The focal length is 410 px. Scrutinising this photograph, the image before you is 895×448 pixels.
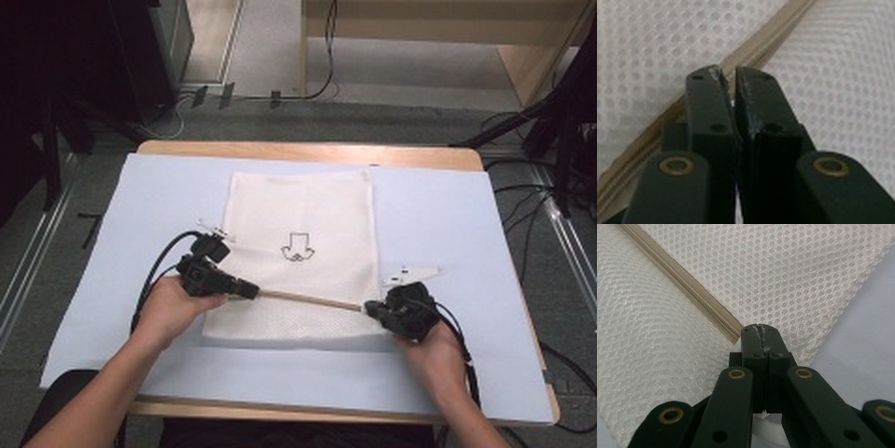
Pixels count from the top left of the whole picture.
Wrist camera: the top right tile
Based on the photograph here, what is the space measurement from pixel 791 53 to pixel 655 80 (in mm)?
58

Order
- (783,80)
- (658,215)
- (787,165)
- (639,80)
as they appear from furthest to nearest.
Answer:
(783,80), (639,80), (787,165), (658,215)

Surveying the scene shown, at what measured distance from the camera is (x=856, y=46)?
0.17 m

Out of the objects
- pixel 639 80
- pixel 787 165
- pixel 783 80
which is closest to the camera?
pixel 787 165

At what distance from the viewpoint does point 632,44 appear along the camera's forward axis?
0.12 meters

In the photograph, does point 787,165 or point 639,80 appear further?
point 639,80

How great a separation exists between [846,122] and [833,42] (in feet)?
0.10

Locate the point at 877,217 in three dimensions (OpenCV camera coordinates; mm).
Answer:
(19, 16, 65)

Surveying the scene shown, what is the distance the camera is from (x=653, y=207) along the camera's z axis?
0.208 feet

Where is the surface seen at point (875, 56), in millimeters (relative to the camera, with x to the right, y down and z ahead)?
(51, -23, 173)

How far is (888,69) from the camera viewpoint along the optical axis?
0.18m

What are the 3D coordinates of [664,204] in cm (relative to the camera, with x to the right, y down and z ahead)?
(-1.3, 1.4, 6.4)

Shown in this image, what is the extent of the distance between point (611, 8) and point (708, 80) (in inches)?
1.71

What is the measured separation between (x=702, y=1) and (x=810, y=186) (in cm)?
8.4

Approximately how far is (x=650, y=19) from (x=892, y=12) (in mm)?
110

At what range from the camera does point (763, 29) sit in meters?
0.16

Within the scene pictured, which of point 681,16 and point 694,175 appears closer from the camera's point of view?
point 694,175

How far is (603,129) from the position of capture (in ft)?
0.35

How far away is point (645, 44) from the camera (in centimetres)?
12.2

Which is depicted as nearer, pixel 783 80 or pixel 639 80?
pixel 639 80

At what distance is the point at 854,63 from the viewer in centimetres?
16.4

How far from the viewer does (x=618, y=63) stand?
11.7cm
